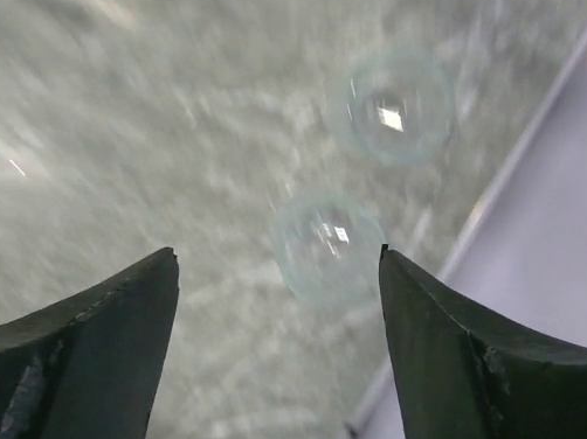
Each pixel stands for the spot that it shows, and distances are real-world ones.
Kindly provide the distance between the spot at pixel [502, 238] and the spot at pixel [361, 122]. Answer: I'd say 17.3 cm.
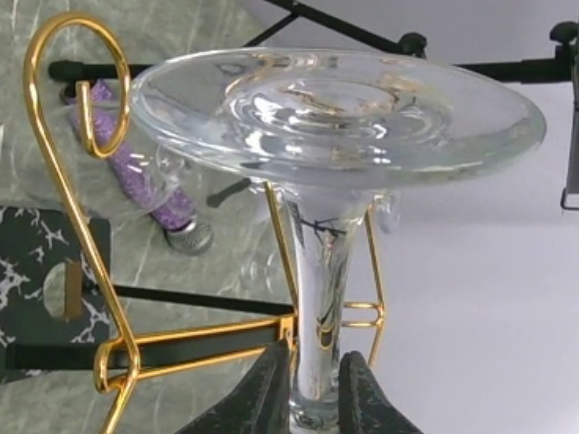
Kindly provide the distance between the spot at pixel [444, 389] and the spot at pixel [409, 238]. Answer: I'd say 25.6 cm.
